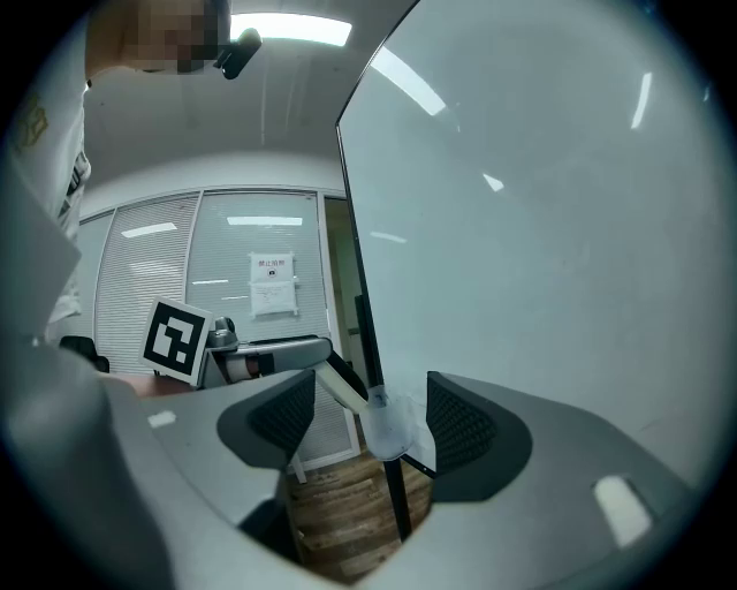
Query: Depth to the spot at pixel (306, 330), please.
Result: 4.0 feet
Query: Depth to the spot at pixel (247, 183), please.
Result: 4.1 feet
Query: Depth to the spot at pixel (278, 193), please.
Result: 4.4 feet
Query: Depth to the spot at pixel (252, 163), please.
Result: 4.2 feet
